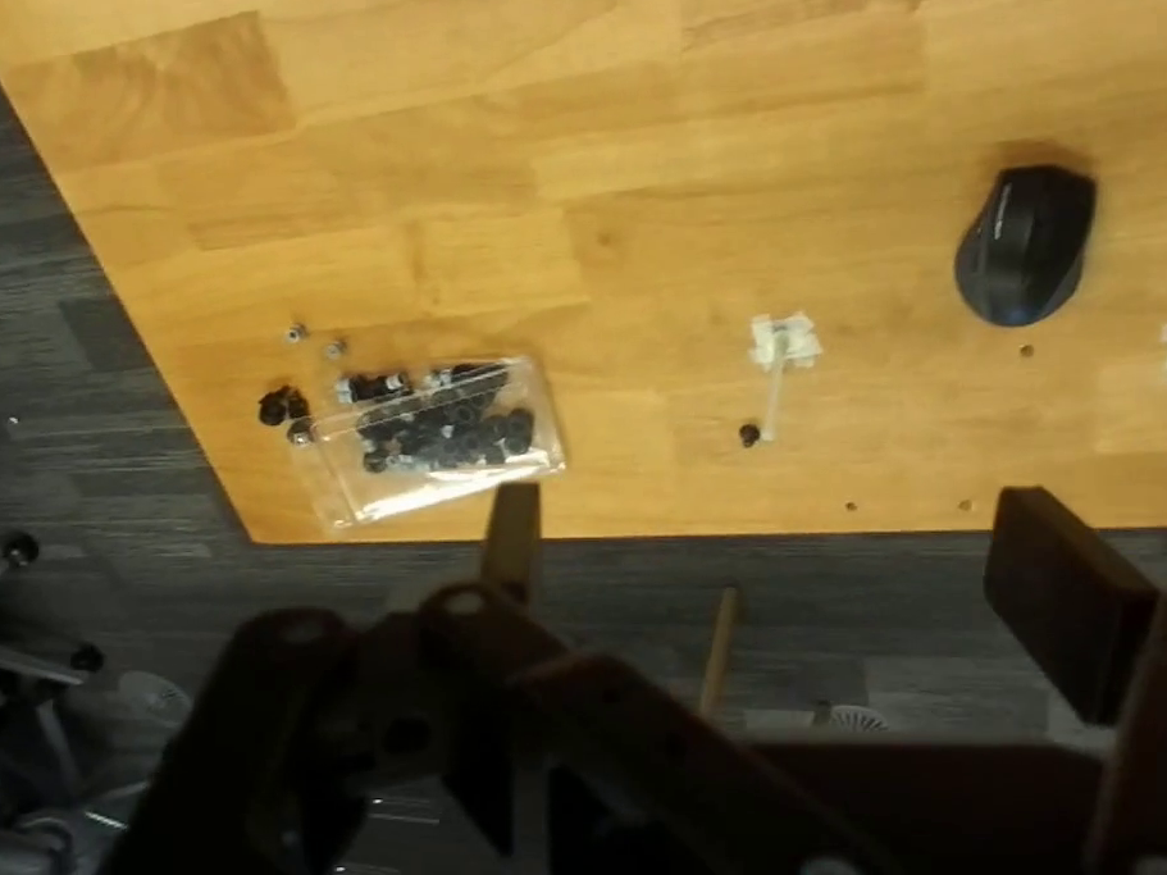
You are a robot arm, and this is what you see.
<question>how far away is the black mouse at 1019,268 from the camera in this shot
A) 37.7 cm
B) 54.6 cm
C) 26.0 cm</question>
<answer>B</answer>
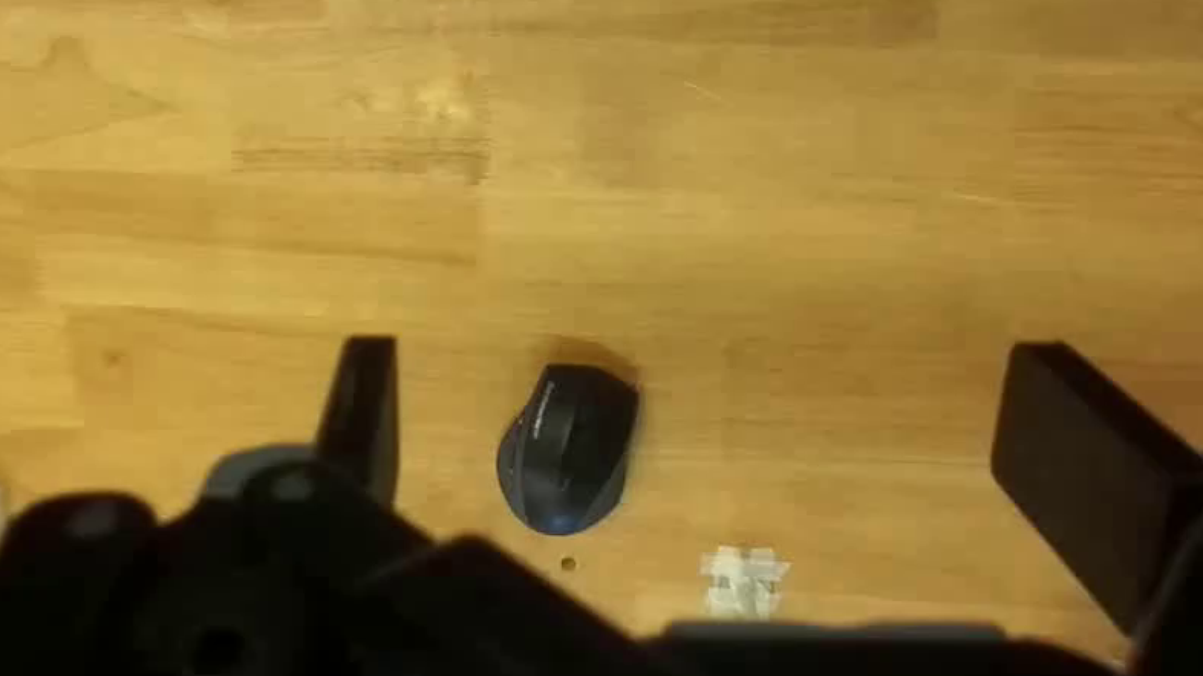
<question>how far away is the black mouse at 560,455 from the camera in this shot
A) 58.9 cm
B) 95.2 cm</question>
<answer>A</answer>
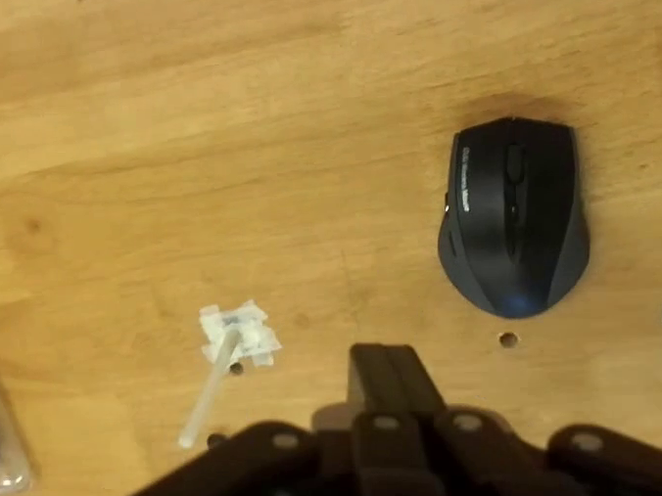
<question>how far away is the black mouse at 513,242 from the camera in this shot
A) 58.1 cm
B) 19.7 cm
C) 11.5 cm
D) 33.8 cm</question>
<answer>D</answer>
